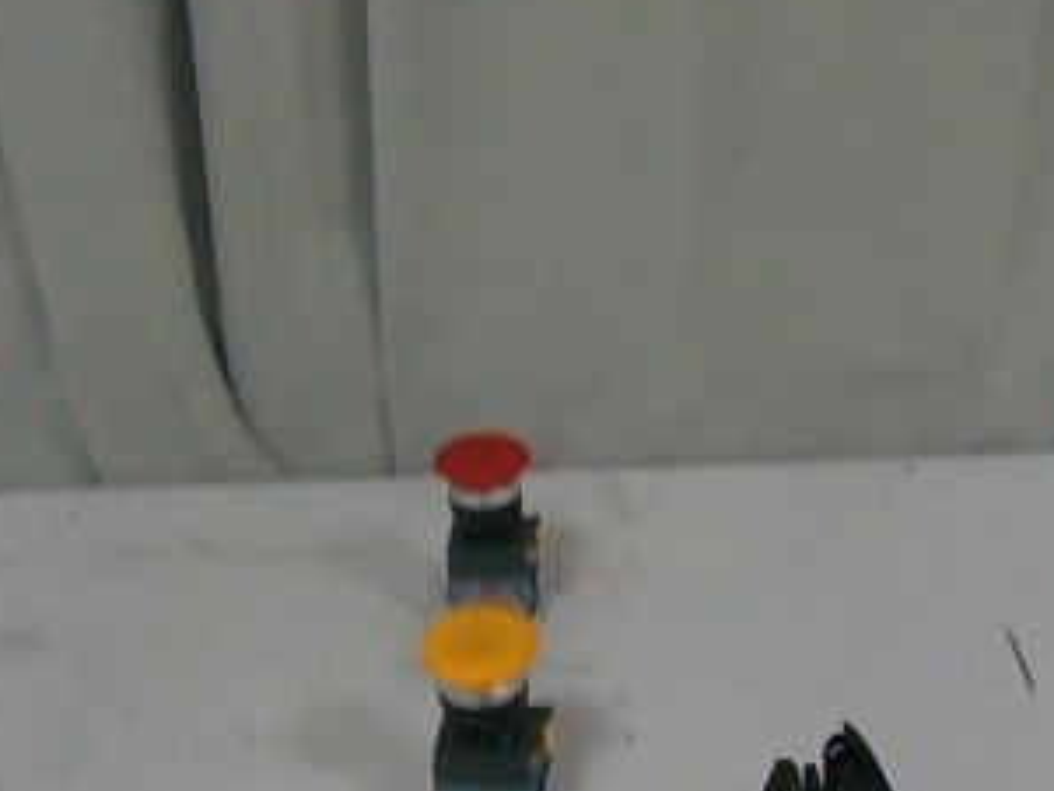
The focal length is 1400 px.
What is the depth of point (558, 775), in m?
0.494
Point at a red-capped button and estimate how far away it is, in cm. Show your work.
Position in the image: (488, 456)
Edge pixels: (435, 462), (527, 462)
Size in the image = 527 - 435 = 92 px
True size ~ 3.5 cm
Distance from the camera = focal length * true size / size in the image = 1400 * 3.5 / 92 = 53.3 cm
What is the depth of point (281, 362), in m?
0.629
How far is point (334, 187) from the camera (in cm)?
58.3
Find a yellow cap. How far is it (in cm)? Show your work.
Position in the image: (481, 645)
Edge pixels: (421, 649), (537, 649)
Size in the image = 537 - 421 = 116 px
True size ~ 3.6 cm
Distance from the camera = focal length * true size / size in the image = 1400 * 3.6 / 116 = 43.4 cm
